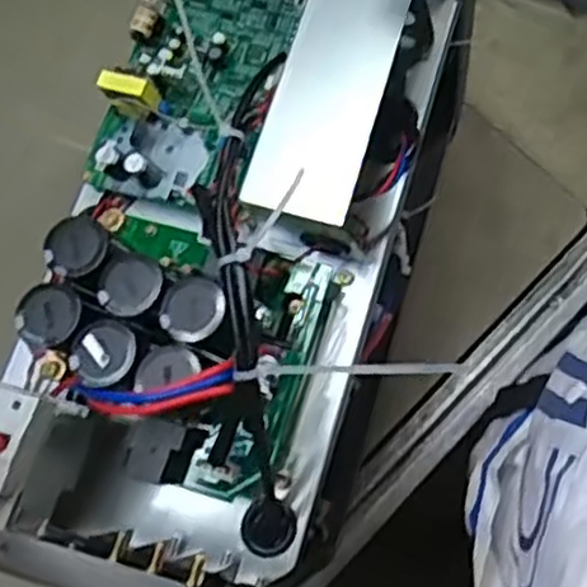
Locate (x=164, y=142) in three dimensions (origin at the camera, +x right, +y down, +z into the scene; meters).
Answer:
(-0.078, -0.094, 0.515)

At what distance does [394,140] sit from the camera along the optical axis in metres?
0.520

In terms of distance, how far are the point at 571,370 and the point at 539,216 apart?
1.197 feet

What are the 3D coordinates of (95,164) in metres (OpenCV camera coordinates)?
(-0.114, -0.078, 0.501)

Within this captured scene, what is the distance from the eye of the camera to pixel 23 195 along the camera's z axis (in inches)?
35.56

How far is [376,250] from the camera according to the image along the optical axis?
19.51 inches

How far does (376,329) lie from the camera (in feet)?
1.833

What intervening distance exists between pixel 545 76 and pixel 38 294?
19.17 inches

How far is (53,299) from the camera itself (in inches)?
17.66

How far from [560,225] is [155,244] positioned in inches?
14.47

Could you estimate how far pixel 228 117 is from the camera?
19.95 inches

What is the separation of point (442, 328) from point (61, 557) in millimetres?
430

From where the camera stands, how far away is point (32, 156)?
898mm

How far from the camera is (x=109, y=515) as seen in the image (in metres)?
0.516

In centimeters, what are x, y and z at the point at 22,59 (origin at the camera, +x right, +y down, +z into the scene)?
(-27.1, -24.1, 86.0)

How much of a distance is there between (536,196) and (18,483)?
47.1 cm

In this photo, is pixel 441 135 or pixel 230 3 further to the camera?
pixel 441 135

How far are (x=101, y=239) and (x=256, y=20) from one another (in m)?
0.179

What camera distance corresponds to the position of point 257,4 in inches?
20.65
